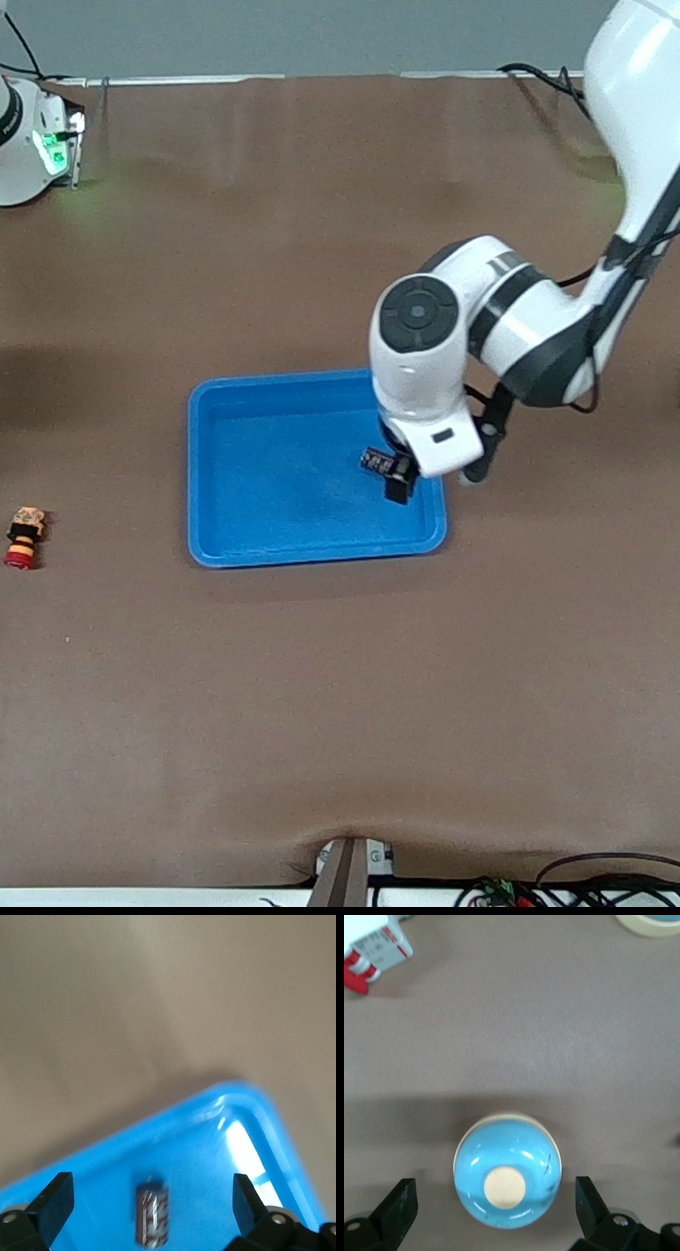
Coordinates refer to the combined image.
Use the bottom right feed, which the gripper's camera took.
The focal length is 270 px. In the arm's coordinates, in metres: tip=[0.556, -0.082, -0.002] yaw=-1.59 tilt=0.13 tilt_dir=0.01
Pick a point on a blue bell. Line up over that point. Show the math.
Blue bell: pixel (506, 1171)
Going straight down, the gripper lands at: (495, 1182)
Offset right in the picture ≈ 0.008 m
Offset up in the picture ≈ 0.016 m
Picture right, in the arm's axes = (cos(yaw), sin(yaw)) = (cos(-1.59), sin(-1.59)) = (-0.019, -1.000)
Picture up, in the arm's axes = (-sin(yaw), cos(yaw)) = (1.000, -0.019)
Move = offset right * picture right + offset up * picture up = 0.008 * (-0.019, -1.000) + 0.016 * (1.000, -0.019) = (0.016, -0.008) m
Goal = tip + move = (0.556, -0.082) + (0.016, -0.008) = (0.572, -0.090) m
Distance to move = sqrt(0.016^2 + (-0.008)^2) = 0.018 m
Already lined up (within 0.02 m)? 0.018 < 0.02, so yes
